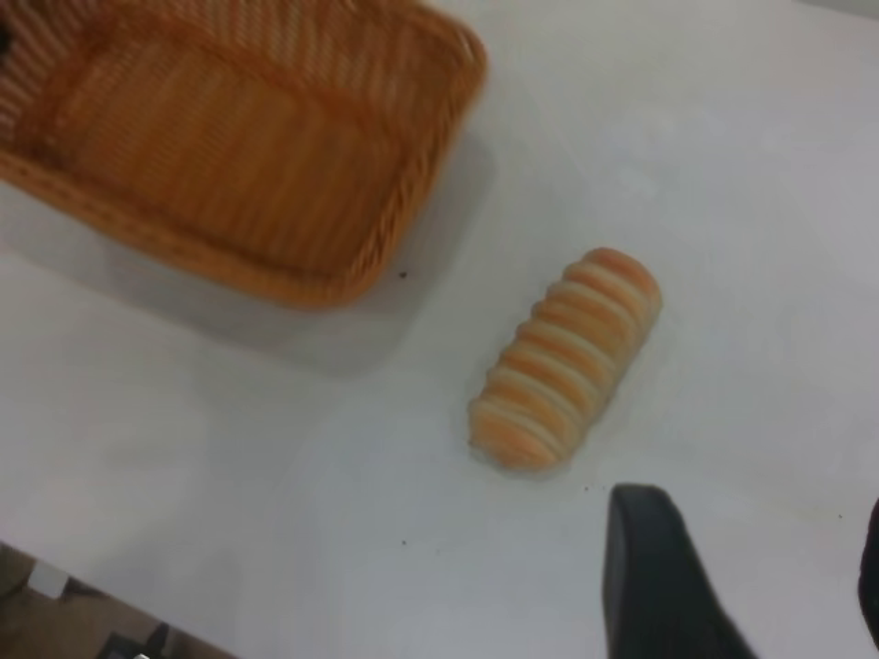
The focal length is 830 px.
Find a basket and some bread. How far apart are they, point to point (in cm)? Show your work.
Basket: pixel (411, 207), depth ≈ 45.5 cm
Bread: pixel (565, 359), depth ≈ 45.1 cm
Gap in the image plane ≈ 11.7 cm
Depth gap = 45.5 - 45.1 = 0.4 cm
Straight-line distance = sqrt(gap in the image plane^2 + depth gap^2) = sqrt(11.7^2 + 0.4^2) = 11.7 cm
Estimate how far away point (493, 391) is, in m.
0.452
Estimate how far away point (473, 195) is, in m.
0.563
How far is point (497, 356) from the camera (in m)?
0.503
